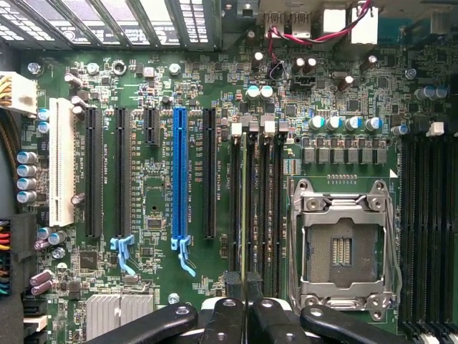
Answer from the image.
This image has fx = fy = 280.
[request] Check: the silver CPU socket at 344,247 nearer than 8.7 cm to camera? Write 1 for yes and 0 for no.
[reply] 0
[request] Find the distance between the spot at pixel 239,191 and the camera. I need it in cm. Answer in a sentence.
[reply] The spot at pixel 239,191 has a depth from the camera of 20.1 cm.
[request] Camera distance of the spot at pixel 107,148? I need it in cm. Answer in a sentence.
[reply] Seen from the camera, the spot at pixel 107,148 lies at a depth of 20.1 cm.
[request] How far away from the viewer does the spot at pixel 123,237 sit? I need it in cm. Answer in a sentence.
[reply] The spot at pixel 123,237 appears at a camera distance of 19.5 cm.
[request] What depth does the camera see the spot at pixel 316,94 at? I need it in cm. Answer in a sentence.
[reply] The depth of the spot at pixel 316,94 is 20.3 cm.
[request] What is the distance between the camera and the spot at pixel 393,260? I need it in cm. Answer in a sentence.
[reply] The distance between the lens and the spot at pixel 393,260 is 20.3 cm.
